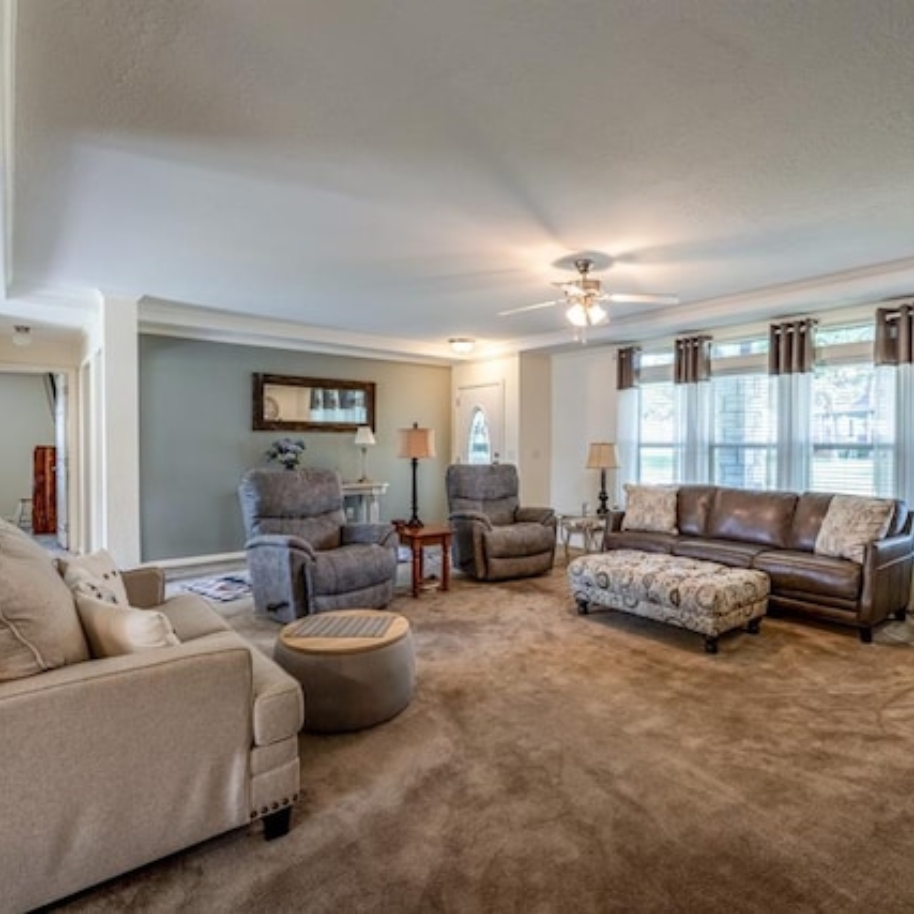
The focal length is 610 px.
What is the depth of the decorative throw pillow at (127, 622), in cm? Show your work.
Endpoints: (83, 631), (175, 631)
Real span ≈ 28.9 cm
Span in pixels = 175 − 83 = 92 px
Depth = focal length × real span / span in pixels = 610 × 28.9 / 92 = 191.6 cm
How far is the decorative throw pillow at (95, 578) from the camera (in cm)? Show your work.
Endpoints: (60, 558), (129, 605)
Real span ≈ 33.7 cm
Span in pixels = √((129 − 60)² + (605 − 558)²) = 83 px
Depth = focal length × real span / span in pixels = 610 × 33.7 / 83 = 247.7 cm
